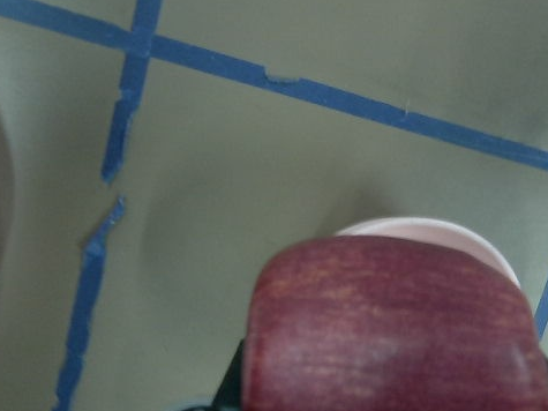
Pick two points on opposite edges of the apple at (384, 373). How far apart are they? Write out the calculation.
Physical span ≈ 6.6 cm
Edge pixels: (242, 373), (547, 373)
Span in the image = 547 − 242 = 305 px
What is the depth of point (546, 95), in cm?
28.5
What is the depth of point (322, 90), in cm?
25.6
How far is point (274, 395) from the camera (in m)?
0.107
